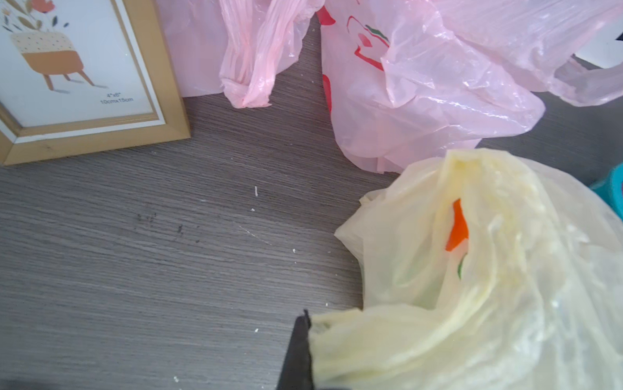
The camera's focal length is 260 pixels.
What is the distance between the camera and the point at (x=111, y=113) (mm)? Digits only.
202

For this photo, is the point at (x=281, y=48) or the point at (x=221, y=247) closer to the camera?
point at (x=281, y=48)

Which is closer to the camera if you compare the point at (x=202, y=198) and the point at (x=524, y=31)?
point at (x=524, y=31)

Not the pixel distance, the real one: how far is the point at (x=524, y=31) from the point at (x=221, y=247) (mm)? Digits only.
269

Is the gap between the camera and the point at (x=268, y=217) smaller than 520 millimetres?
yes

